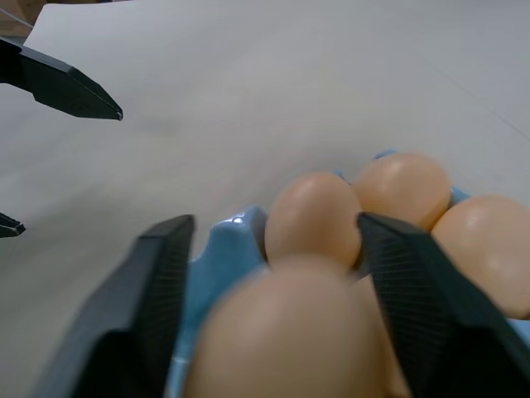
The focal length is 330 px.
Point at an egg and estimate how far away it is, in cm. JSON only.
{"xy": [406, 186], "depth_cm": 13.9}
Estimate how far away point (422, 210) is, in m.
0.135
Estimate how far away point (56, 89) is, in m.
0.171
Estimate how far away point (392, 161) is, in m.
0.146
